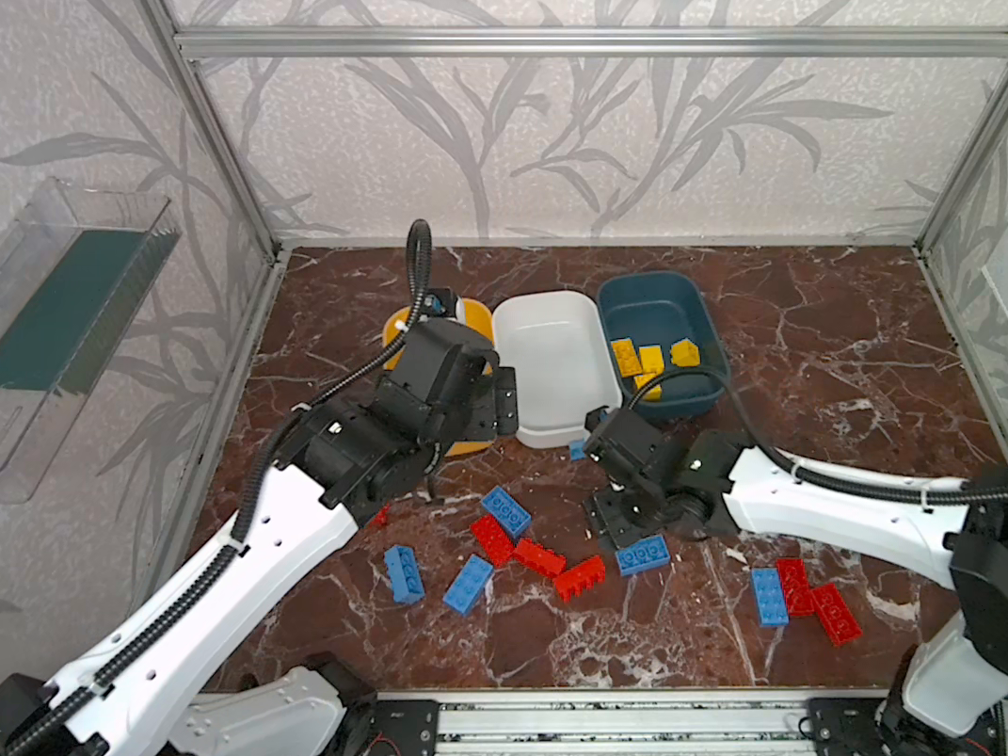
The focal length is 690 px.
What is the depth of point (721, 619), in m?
0.83
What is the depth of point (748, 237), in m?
1.27
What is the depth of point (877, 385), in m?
1.05
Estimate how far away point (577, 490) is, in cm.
93.8
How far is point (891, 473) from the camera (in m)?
0.96
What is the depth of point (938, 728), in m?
0.62
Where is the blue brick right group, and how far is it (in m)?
(769, 592), 0.839 m
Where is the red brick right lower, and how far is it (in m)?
(839, 621), 0.813 m
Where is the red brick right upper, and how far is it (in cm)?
(797, 585), 84.0 cm
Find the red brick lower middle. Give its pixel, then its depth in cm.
(579, 580), 83.6 cm
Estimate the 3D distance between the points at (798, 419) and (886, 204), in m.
0.46
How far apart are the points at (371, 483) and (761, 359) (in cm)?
73.9
